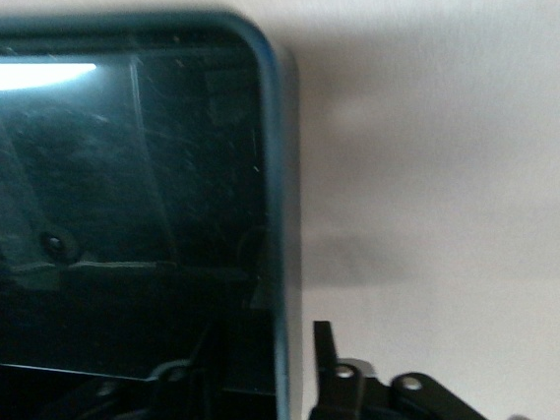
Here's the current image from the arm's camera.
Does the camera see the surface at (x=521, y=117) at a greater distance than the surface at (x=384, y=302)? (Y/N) N.
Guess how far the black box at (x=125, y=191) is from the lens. 21.9 centimetres.
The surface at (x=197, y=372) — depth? 12.2 centimetres.
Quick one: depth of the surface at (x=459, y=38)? 15.9 centimetres.
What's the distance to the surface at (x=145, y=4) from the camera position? 17.8 centimetres.
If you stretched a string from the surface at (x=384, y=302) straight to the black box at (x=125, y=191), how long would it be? 16.2 centimetres.
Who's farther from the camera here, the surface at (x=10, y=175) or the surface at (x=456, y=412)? The surface at (x=10, y=175).
